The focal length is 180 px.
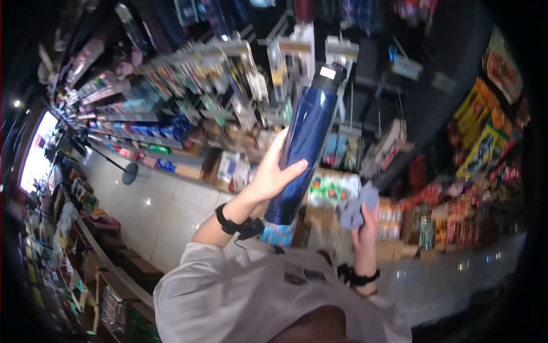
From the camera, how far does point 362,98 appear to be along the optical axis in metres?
0.771

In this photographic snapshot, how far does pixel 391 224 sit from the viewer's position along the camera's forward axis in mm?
1047

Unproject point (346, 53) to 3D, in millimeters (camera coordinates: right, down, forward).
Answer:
(224, -315, 384)

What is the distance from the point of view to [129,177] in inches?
75.79

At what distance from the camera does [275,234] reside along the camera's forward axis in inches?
52.04

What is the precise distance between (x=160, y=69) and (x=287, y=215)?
0.755 meters

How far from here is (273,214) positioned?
0.352 meters

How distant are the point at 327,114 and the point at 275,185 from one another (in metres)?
0.142

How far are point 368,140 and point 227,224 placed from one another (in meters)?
0.835

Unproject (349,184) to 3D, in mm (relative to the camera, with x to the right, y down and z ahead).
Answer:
(197, 47, 387)

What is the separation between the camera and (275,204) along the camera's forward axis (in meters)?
0.339

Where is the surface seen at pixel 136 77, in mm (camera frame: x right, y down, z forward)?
(-679, -456, 646)

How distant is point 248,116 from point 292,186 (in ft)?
1.994

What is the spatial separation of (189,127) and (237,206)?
906 mm

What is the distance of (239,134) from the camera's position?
1.024m

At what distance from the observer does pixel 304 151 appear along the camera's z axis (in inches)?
10.96

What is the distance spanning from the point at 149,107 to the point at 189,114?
0.256 meters

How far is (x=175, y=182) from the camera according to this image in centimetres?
166.4
